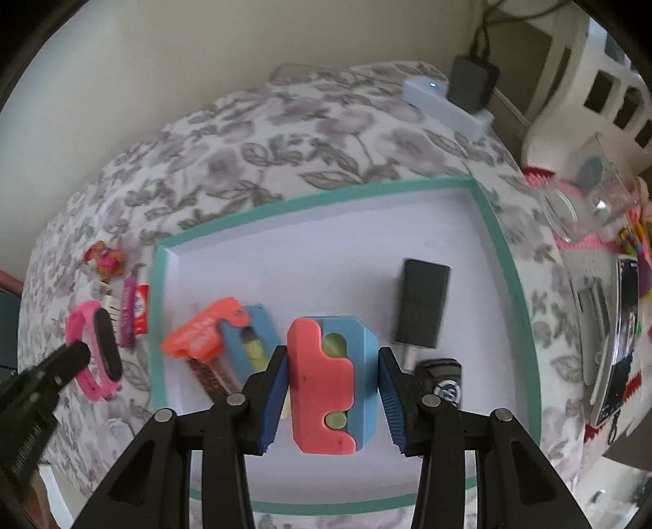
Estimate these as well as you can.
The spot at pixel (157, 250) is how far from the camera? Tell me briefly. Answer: That's 19.3 cm.
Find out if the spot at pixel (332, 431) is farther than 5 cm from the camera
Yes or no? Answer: yes
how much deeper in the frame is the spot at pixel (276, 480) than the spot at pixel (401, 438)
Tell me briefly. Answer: It's 8.3 cm farther away.
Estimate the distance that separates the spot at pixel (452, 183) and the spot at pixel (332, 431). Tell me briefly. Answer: My estimate is 19.8 cm.
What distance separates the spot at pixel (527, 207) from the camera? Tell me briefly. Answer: I'd estimate 19.1 cm.
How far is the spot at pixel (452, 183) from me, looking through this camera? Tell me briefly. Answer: It's roughly 17.9 cm from the lens.
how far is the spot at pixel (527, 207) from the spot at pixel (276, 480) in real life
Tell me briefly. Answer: Around 34.3 cm, point to point.
